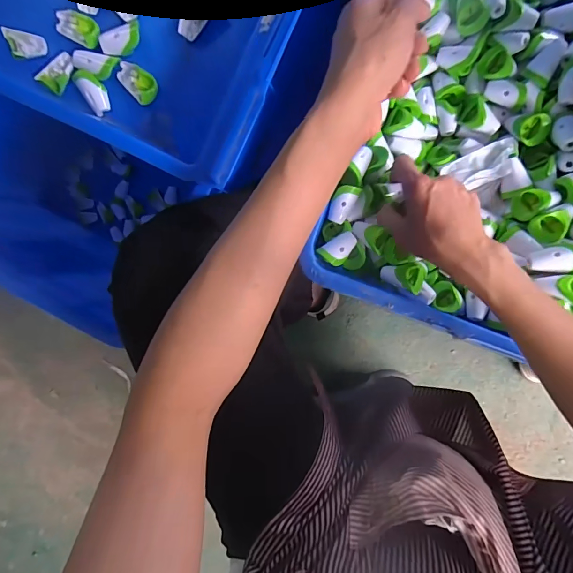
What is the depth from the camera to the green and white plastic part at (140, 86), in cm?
39.1
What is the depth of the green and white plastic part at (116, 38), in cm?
38.6
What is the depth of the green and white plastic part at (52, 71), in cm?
40.2
